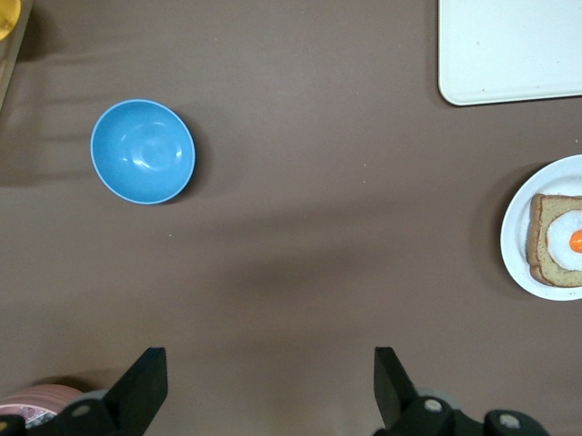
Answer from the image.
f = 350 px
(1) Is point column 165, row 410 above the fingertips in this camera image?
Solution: no
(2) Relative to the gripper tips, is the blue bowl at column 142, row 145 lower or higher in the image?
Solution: higher
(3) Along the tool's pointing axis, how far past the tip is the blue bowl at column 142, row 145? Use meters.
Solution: 0.343
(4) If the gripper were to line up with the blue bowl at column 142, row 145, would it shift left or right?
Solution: left
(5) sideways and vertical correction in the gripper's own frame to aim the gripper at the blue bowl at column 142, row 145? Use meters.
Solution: left: 0.204 / up: 0.140
